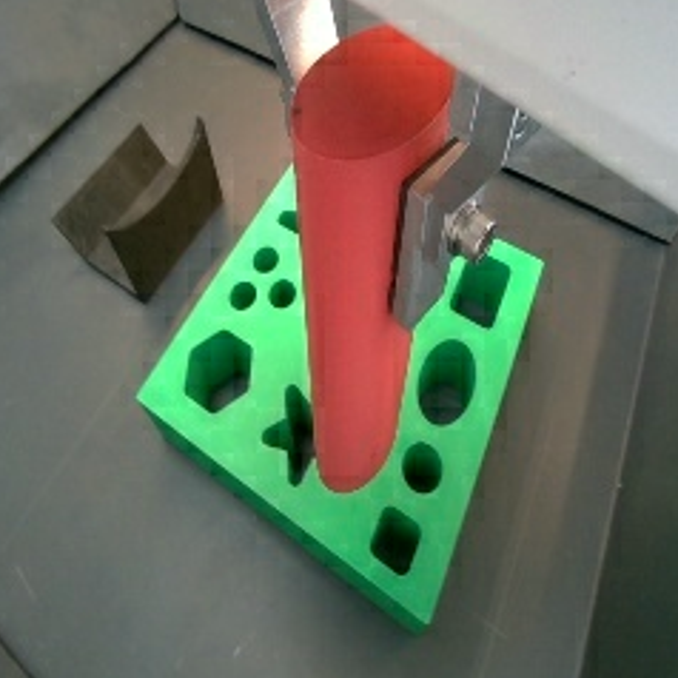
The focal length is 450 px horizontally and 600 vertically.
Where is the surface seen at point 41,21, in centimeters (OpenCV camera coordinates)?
(-33.4, -26.8, 49.8)

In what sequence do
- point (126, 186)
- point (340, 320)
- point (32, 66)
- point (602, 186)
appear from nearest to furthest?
point (340, 320), point (602, 186), point (126, 186), point (32, 66)

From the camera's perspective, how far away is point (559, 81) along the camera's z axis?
68mm

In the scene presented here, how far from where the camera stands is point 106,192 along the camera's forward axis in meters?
0.450

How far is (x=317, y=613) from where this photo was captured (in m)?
0.303

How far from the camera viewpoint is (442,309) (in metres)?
0.341

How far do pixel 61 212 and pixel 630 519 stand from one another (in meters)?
0.517

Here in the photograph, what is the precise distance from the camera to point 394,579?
0.264 metres

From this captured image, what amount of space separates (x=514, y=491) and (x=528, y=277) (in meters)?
0.125

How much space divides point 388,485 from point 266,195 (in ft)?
0.928

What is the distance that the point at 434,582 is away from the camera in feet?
0.860

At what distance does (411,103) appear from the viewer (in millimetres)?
126

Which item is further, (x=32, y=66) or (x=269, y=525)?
(x=32, y=66)

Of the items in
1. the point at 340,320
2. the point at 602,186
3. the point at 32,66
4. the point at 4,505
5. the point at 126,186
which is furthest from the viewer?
the point at 32,66

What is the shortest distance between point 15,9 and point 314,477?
0.510 meters

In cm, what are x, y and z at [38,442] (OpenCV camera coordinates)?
(-24.9, 6.5, 36.5)

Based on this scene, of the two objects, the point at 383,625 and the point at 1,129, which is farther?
the point at 1,129

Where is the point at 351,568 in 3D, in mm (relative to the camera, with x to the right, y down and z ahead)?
(8, 104, 269)

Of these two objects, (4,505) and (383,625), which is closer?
(383,625)

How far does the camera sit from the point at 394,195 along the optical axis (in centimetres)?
13.2

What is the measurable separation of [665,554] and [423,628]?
0.491 feet

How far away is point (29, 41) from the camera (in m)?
0.495

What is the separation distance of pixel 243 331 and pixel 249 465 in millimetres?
82
